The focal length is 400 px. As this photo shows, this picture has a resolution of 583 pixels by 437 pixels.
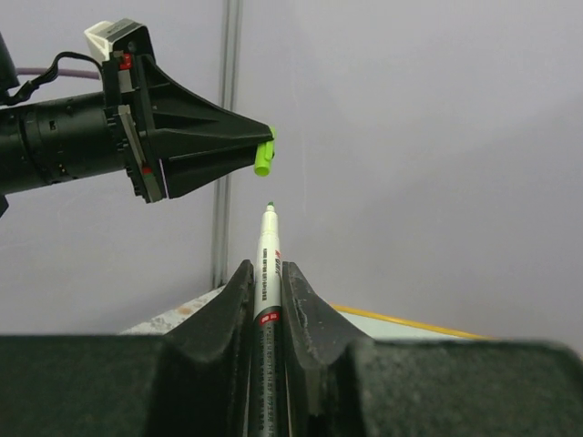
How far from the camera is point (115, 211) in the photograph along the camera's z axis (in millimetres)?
743

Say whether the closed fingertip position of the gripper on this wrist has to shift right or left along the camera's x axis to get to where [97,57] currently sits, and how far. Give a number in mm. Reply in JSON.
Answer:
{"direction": "left", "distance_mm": 141}

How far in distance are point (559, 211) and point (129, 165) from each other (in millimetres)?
618

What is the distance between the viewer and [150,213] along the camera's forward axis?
81.6cm

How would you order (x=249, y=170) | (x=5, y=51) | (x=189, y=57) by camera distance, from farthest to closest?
(x=249, y=170)
(x=189, y=57)
(x=5, y=51)

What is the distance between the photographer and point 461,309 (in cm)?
71.9

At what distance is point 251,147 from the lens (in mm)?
274

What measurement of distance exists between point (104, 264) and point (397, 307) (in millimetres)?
584

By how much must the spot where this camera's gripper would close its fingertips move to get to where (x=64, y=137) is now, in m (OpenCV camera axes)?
(-0.141, -0.073, 0.101)

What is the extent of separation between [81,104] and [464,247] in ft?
2.075

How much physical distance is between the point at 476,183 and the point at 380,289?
273 mm

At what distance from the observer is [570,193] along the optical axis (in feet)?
1.949

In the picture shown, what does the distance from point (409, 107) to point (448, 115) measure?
2.64 inches

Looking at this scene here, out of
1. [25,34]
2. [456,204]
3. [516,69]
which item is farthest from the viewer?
[456,204]

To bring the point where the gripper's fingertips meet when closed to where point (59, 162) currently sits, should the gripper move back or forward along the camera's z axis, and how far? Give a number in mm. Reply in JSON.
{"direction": "forward", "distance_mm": 107}

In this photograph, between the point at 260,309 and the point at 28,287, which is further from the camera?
the point at 28,287

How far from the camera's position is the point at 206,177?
0.277 meters

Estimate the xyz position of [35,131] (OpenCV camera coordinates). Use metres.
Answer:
(-0.166, -0.057, 0.246)

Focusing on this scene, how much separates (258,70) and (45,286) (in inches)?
23.59

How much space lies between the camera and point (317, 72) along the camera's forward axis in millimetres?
779

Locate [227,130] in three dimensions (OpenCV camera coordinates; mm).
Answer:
(-43, -59, 263)

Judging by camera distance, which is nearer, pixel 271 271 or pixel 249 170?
pixel 271 271

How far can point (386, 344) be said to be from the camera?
0.034 metres

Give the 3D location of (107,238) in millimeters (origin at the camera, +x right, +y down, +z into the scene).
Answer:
(-357, 38, 742)

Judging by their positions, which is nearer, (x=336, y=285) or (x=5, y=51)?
(x=5, y=51)

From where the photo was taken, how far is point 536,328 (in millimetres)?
658

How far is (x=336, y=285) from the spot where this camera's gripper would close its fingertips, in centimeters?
72.6
